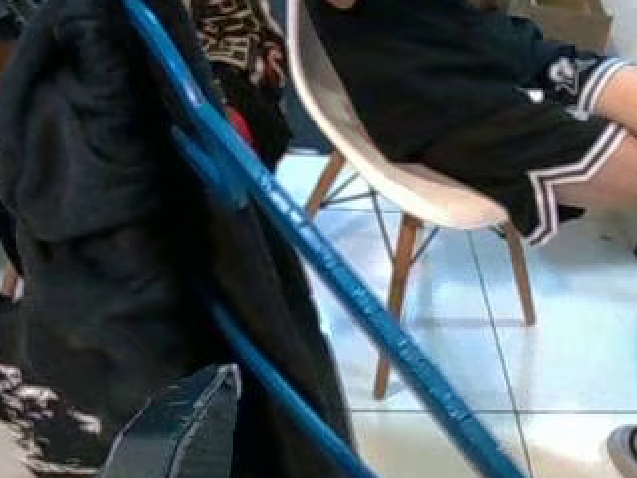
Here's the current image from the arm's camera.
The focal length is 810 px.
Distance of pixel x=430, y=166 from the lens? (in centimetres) about 111 centimetres
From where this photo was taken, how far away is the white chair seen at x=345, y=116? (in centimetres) about 121 centimetres
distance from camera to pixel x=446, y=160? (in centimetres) about 109 centimetres
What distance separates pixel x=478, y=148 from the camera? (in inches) about 41 inches
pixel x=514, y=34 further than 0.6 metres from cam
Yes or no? yes
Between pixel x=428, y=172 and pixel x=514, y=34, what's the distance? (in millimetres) about 218 millimetres
